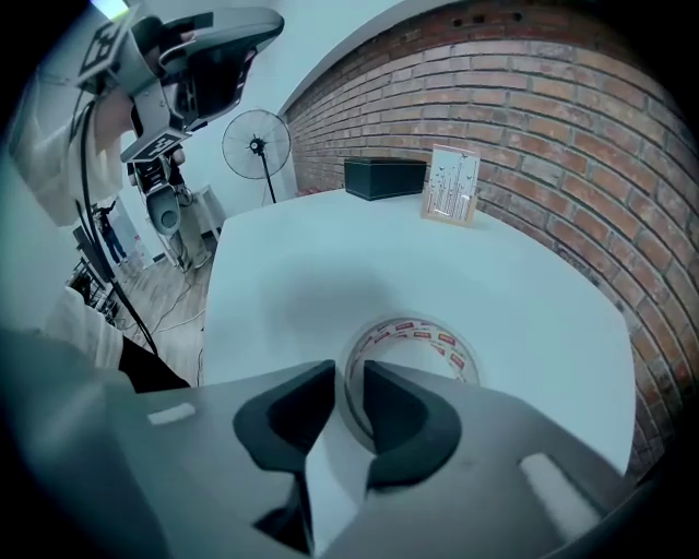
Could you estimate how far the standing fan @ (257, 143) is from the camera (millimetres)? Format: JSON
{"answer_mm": 1447}

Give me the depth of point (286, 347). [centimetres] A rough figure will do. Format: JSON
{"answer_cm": 13}

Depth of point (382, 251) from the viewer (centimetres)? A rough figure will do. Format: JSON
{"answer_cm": 23}

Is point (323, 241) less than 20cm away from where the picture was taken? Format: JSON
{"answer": false}

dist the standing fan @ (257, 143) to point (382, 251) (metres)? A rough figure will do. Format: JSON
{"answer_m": 2.23}

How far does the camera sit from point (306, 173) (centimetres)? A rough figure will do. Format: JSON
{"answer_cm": 179}

